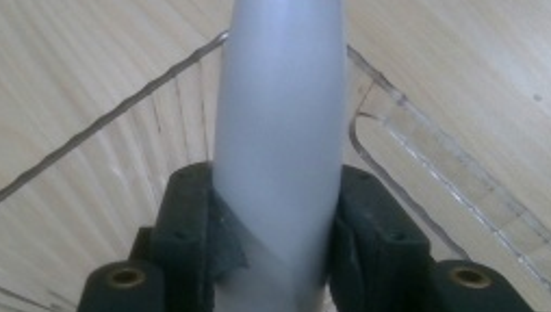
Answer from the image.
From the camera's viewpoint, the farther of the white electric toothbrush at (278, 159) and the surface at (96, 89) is the surface at (96, 89).
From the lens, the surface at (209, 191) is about 0.090 metres away.
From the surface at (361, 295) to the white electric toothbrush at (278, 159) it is 0.027 metres.
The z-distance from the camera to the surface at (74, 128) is 0.210 metres.
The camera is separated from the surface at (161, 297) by 0.063 metres.
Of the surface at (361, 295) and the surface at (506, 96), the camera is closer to the surface at (361, 295).
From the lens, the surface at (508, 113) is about 0.239 metres away.
